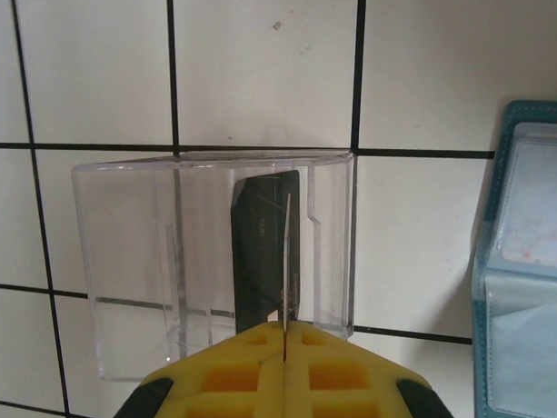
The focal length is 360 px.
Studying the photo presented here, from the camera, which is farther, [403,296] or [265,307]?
[403,296]

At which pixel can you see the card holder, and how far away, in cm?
(525,262), 16.9 cm

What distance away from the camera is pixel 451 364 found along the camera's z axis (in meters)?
0.197

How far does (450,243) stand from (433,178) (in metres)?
0.035

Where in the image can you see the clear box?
(134, 262)

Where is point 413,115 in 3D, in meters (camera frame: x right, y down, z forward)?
(0.067, -0.046, 0.177)

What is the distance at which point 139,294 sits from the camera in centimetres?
23.1

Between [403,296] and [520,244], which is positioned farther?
[403,296]

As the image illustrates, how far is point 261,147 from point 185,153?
4.5 centimetres

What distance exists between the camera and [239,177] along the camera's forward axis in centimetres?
19.9

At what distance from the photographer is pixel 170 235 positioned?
0.715ft

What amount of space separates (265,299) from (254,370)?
0.337 ft

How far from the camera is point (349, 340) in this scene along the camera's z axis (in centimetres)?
20.7

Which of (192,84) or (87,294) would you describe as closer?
(192,84)

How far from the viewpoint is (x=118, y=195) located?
0.722ft

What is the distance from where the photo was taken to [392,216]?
18.8 cm

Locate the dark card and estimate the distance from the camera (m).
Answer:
[261,253], 0.165 m

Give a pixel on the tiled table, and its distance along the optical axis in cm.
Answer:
(424, 63), 17.1 cm

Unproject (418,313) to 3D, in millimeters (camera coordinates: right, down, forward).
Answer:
(77, 57, 196)

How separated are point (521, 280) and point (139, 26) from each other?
0.238m

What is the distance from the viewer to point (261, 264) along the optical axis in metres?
0.166
